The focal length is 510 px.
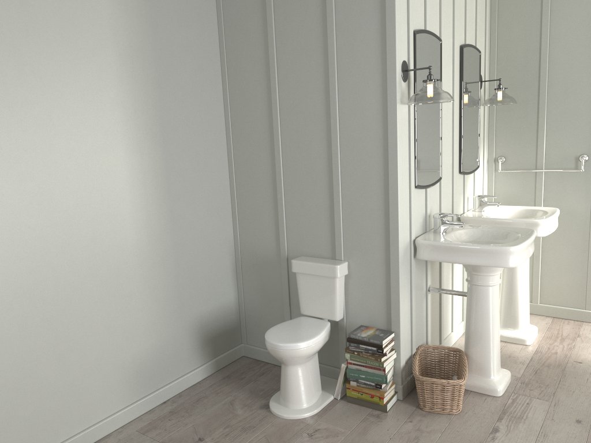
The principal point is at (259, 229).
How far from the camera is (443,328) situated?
3.39m

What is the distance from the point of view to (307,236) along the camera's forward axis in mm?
3097

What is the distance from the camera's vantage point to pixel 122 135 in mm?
2704

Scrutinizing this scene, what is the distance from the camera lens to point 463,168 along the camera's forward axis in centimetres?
350

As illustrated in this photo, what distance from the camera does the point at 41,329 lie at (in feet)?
7.92

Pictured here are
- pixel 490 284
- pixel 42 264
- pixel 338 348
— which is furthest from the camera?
pixel 338 348

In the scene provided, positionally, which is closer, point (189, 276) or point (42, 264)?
point (42, 264)

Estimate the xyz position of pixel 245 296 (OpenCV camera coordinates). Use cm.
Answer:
(-10, 46, 351)

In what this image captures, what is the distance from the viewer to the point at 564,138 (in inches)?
145

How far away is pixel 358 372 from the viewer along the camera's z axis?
282cm

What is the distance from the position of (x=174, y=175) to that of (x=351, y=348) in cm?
142

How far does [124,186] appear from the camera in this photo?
2.74 m

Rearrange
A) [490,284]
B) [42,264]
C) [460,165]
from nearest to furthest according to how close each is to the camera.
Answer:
[42,264]
[490,284]
[460,165]

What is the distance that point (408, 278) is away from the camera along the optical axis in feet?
9.45

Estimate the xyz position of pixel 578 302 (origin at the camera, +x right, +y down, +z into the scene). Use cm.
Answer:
(239, 55, 383)

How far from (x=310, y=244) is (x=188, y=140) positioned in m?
0.97

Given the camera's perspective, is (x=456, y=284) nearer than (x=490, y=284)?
No

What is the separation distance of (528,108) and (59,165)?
10.9 ft

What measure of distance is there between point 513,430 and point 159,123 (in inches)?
97.0

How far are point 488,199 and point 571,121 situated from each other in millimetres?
794

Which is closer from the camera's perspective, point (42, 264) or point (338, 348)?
point (42, 264)

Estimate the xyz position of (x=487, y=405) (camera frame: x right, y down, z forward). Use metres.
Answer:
(1.25, 0.96, 2.79)

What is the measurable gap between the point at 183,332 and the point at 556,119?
3044 millimetres
